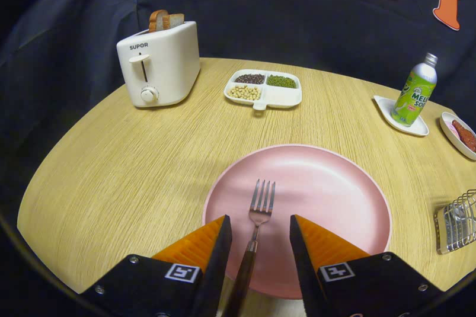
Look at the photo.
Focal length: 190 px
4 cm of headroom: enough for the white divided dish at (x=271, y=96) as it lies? Yes.
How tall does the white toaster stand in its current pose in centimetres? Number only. 16
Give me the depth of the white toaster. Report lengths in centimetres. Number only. 28
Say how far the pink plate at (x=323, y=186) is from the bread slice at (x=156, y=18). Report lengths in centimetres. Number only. 46
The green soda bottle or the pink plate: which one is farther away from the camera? green soda bottle
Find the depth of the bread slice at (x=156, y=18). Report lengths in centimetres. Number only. 27
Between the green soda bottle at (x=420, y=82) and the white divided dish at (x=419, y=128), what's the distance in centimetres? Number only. 14
